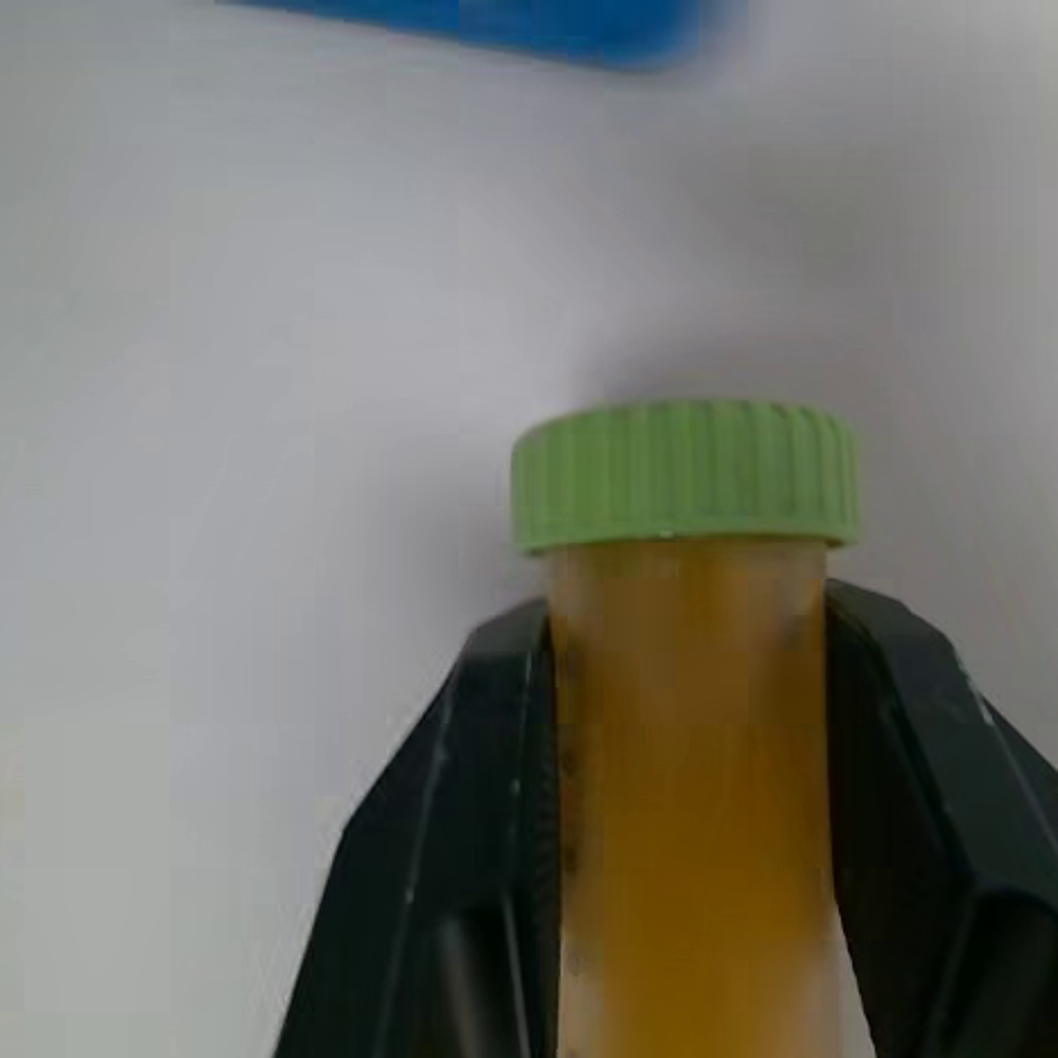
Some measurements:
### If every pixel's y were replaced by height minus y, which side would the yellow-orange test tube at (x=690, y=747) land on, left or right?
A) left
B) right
B

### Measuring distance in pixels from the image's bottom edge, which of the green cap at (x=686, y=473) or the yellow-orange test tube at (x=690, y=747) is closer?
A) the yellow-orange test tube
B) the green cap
A

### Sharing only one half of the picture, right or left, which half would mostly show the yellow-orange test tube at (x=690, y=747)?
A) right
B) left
A

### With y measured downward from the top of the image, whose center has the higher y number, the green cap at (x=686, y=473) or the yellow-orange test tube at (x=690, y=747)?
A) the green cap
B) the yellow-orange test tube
B

